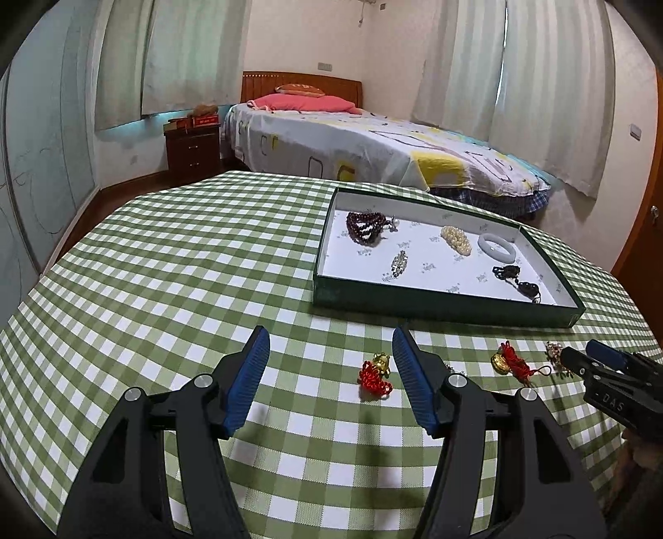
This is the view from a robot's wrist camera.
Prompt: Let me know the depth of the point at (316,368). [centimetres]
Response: 16.9

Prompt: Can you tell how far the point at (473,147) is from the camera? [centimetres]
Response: 124.8

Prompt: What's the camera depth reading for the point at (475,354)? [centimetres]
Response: 18.6

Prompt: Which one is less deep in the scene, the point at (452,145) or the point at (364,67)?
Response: point at (452,145)

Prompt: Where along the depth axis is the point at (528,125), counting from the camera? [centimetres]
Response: 110.4

